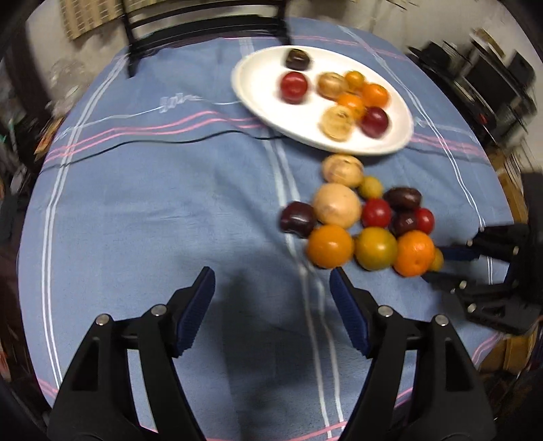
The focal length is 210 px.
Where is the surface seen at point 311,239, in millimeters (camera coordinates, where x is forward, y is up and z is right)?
(161, -19, 32)

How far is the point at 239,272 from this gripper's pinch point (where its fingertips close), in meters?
0.043

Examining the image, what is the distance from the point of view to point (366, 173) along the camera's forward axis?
0.710 ft

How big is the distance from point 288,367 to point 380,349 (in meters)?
0.114

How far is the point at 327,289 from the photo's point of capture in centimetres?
16.3

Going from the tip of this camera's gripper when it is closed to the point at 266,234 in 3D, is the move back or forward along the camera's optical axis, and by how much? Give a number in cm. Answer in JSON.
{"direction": "forward", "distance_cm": 4.8}

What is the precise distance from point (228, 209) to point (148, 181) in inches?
3.69

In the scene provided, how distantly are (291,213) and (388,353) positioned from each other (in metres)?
0.133

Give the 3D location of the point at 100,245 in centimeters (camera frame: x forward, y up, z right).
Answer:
(15.7, -3.0, -17.2)

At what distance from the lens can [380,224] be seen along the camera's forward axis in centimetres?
17.3

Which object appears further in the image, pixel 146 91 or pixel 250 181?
pixel 146 91

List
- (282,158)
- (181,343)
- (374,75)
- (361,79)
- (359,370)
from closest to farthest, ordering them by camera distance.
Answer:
(181,343) → (359,370) → (282,158) → (361,79) → (374,75)

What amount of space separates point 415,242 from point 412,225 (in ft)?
0.084

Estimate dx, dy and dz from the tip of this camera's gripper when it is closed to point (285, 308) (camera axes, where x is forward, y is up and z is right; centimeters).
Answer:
(2.4, -3.9, 1.2)

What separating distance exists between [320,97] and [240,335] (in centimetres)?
29.8

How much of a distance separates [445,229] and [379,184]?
12.1 centimetres

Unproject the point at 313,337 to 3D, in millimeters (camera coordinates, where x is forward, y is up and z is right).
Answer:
(145, -98, 34)

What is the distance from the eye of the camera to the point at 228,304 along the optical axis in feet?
0.499

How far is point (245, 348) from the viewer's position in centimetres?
13.8

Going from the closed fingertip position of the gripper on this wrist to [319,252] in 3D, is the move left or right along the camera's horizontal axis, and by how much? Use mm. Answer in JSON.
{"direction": "right", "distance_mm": 37}

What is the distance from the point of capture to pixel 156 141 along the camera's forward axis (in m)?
0.207

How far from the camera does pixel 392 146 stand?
0.198m

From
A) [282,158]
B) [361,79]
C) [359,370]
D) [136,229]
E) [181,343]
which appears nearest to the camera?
[181,343]

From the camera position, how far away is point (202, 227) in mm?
175

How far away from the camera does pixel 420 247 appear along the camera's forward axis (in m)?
0.149

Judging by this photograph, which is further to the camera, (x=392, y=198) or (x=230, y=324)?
(x=392, y=198)
